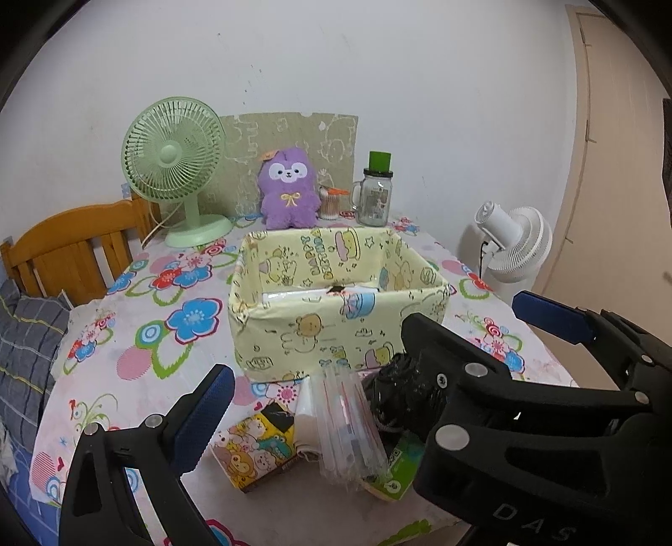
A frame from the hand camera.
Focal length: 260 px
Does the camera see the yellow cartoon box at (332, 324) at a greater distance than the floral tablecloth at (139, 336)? nope
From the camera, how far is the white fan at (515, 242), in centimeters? It's 67.8 centimeters away.
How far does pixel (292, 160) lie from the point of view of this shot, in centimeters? Pixel (292, 160) sits about 56.2 centimeters away.
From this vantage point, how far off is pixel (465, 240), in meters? Somewhere near 0.886 meters.
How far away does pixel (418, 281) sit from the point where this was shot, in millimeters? It's 269 millimeters away.
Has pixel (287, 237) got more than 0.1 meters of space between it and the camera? yep
